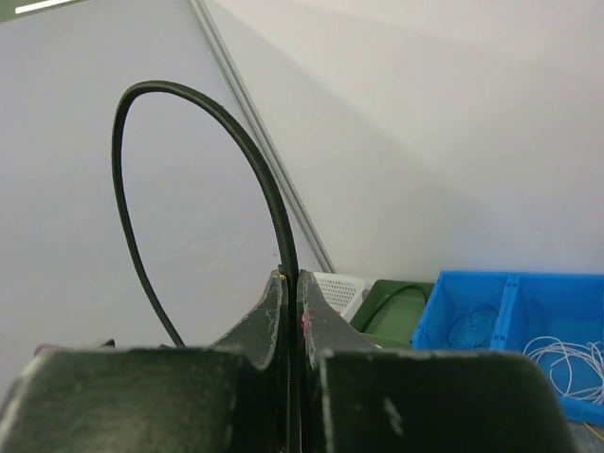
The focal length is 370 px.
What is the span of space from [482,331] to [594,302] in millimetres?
206

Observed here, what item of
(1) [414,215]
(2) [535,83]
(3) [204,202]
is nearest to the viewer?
(2) [535,83]

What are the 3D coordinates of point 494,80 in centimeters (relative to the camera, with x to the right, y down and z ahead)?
(30.8, -23.4, 58.8)

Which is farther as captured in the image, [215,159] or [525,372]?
[215,159]

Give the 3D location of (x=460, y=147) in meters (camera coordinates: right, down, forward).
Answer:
(0.295, -0.148, 0.689)

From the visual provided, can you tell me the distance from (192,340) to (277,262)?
1.028 ft

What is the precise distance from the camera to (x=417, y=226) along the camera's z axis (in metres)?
0.87

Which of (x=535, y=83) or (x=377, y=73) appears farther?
(x=377, y=73)

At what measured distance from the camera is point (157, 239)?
839 mm

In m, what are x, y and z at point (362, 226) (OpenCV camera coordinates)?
(0.162, 0.001, 0.989)

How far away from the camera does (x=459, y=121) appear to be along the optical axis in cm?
66.2

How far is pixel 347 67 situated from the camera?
74.1 cm

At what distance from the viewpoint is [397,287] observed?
38.42 inches

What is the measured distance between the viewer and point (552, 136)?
0.58m

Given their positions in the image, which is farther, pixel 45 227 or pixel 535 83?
pixel 45 227

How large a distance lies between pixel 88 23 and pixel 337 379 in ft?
3.04

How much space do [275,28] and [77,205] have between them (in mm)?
551

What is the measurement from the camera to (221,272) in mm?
950

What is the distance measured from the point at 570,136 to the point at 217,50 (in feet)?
2.52

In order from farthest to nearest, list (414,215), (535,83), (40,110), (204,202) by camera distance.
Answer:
(204,202), (414,215), (40,110), (535,83)

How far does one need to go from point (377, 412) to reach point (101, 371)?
2.5cm

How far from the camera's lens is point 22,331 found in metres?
0.67

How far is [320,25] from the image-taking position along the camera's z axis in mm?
721
